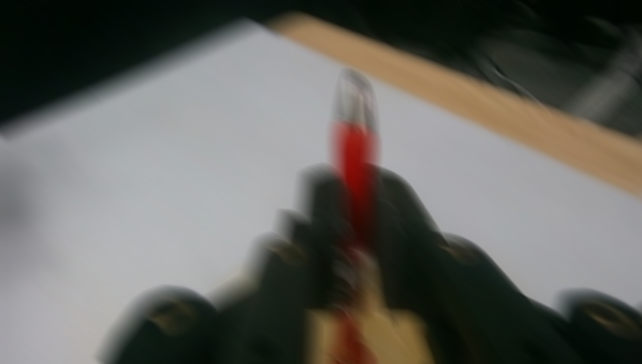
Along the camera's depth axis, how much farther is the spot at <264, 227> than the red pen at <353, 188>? 16.1 cm.
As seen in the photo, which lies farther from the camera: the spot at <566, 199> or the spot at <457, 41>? The spot at <457, 41>.
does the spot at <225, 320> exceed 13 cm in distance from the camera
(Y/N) N.
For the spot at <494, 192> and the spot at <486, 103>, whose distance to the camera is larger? The spot at <486, 103>.
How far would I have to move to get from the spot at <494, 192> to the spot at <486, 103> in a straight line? 14.9 cm.
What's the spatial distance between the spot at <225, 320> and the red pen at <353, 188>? 5.0 cm.
